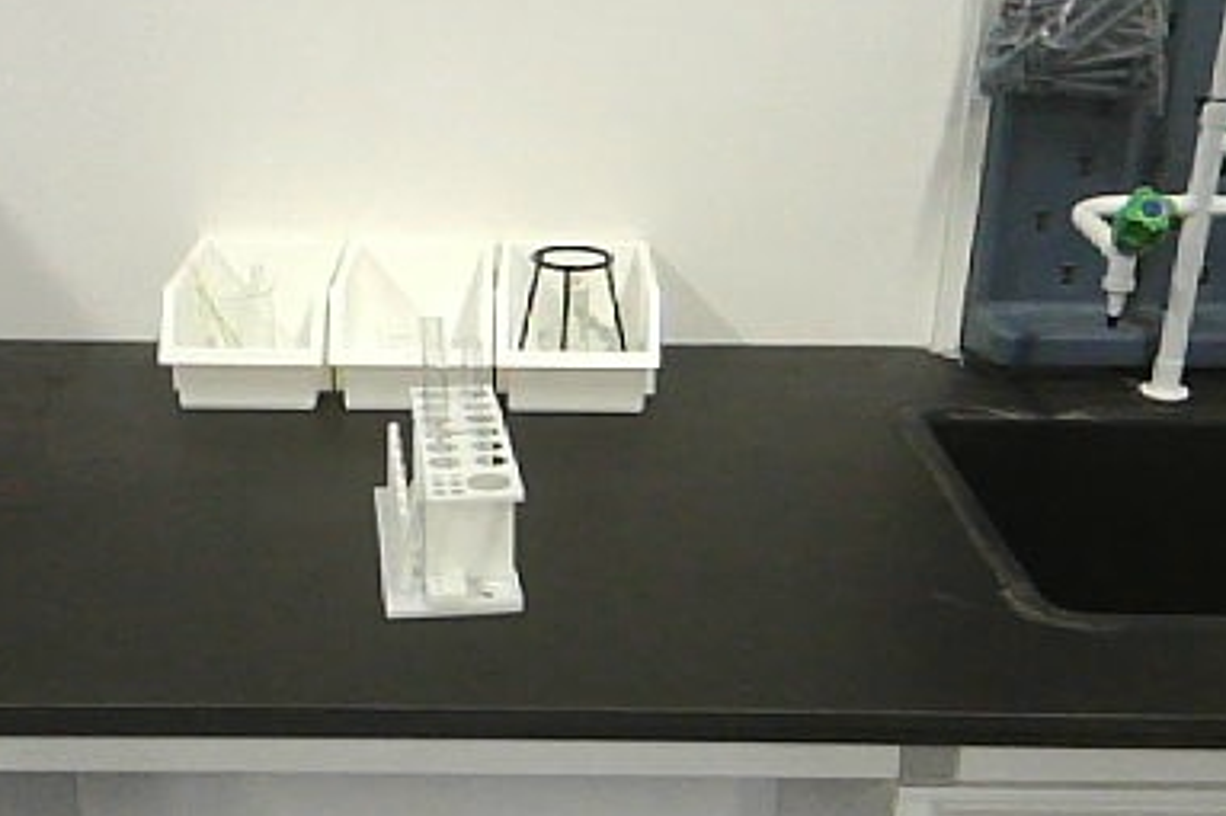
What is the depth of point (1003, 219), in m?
1.614
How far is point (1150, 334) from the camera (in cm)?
154.4
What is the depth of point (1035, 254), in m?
1.627
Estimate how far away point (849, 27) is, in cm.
155.8
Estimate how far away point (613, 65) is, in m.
1.568
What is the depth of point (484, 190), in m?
1.624
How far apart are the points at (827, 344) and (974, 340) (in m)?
0.152
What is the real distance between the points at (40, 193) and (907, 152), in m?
0.895
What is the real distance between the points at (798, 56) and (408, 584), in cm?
76.5
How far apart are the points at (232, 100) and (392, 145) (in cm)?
16.9
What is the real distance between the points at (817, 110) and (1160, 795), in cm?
81.3
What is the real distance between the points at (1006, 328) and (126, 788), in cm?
99.0
